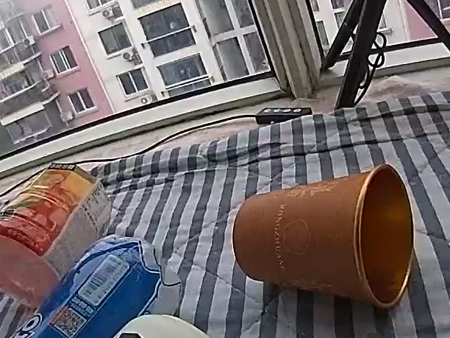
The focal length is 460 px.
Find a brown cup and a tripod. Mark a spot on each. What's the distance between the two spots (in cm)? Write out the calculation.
Brown cup: at (341, 237), depth ≈ 20.4 cm
Tripod: at (361, 21), depth ≈ 41.3 cm
Difference in the image plane ≈ 21.9 cm
Depth difference = 41.3 - 20.4 = 20.9 cm
Straight-line distance = √(difference in the image plane² + depth difference²) = √(21.9² + 20.9²) = 30.3 cm
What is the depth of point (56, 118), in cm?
67.9
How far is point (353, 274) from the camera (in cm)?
20.5
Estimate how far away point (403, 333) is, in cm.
22.0
